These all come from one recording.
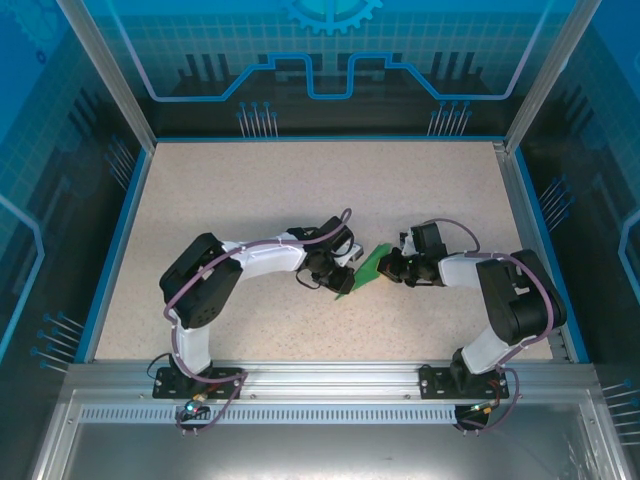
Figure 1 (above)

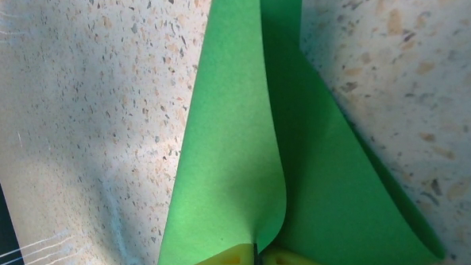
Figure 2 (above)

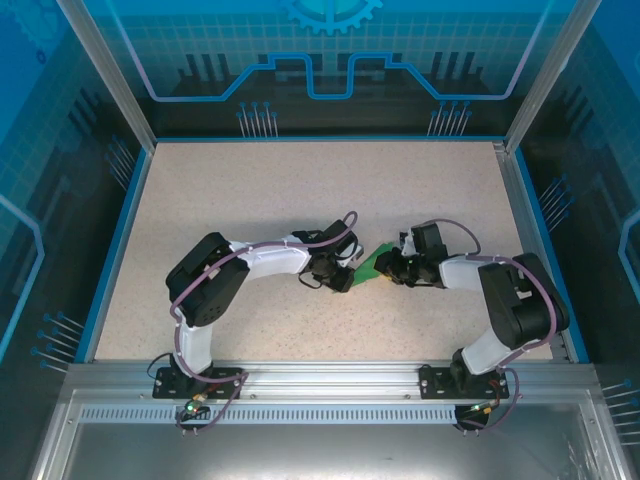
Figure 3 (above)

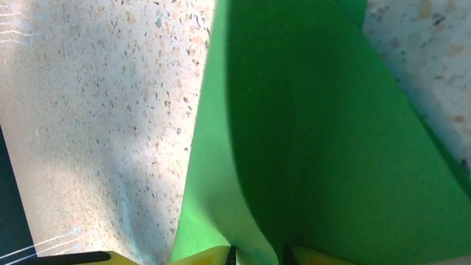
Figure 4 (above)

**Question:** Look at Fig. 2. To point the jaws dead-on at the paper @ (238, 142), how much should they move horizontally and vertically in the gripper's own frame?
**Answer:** Go 0.6 cm left and 3.6 cm up.

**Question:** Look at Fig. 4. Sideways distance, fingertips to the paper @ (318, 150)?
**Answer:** I'd say 1.4 cm right.

